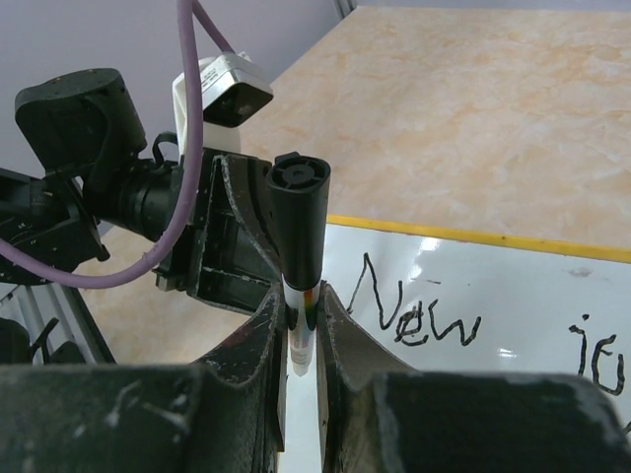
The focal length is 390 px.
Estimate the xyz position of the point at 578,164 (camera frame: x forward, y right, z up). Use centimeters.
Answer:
(36.5, 25.1, 7.2)

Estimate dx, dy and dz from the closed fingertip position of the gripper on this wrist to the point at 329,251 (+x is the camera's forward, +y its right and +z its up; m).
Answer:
(0.089, 0.013, 0.013)

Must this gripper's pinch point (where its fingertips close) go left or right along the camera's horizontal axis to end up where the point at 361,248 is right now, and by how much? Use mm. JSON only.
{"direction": "right", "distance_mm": 30}

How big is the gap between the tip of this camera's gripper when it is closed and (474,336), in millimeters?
98

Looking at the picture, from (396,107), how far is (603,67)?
0.23 m

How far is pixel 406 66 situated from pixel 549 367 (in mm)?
503

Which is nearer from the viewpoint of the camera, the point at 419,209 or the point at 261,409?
the point at 261,409

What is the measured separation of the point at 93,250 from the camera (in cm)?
28.8

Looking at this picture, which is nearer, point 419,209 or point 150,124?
point 419,209

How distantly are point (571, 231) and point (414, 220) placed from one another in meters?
0.14

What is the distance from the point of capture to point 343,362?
3.20 inches

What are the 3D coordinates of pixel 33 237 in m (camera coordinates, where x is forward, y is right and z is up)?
(0.261, -0.193, 0.001)

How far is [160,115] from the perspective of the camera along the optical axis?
0.64 metres

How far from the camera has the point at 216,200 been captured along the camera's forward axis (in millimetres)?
250

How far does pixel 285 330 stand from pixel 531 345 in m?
0.13

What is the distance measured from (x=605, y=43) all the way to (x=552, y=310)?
0.44m

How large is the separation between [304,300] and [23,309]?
0.63 meters

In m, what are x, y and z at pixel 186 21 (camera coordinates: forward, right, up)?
(0.181, -0.061, 0.104)

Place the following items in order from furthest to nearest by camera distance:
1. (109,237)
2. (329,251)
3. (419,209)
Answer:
1. (109,237)
2. (419,209)
3. (329,251)

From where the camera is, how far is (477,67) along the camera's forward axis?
0.50 meters

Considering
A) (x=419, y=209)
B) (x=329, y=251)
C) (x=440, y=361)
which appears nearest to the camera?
(x=440, y=361)

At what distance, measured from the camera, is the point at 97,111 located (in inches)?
9.68

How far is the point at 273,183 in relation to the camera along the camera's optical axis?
77 mm

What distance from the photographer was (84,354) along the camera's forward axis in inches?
18.04

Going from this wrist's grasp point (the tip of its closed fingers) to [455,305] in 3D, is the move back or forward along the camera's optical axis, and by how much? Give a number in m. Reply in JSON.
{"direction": "forward", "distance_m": 0.048}

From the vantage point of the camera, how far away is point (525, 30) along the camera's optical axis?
0.51 meters
